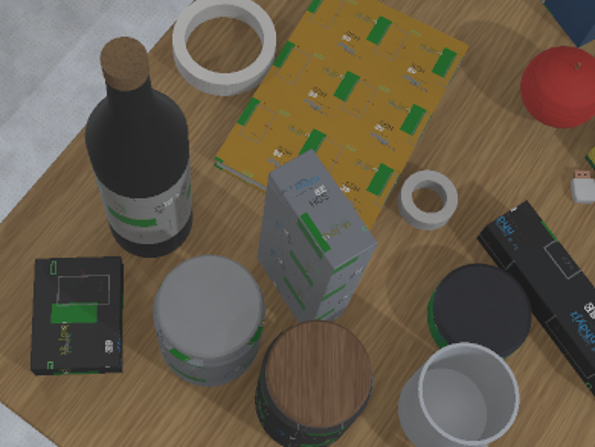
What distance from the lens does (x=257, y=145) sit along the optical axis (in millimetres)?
911

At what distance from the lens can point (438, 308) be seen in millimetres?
855

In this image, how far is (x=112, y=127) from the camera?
67.8 centimetres

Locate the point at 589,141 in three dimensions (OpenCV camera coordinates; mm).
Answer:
(279, -79, 959)

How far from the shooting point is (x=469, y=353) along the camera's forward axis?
2.652ft

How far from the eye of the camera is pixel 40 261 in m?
0.847

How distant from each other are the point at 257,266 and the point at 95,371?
16.9 cm

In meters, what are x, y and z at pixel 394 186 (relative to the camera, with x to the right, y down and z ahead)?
(0.090, -0.034, 0.927)

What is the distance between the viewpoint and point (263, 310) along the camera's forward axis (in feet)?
2.572

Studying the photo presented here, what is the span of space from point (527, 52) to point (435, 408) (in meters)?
0.367

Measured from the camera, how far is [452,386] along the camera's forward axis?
0.866 metres

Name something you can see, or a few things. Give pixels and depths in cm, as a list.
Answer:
- jar (313, 385): 72.5 cm
- can (479, 310): 85.8 cm

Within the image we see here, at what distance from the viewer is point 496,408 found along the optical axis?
831mm
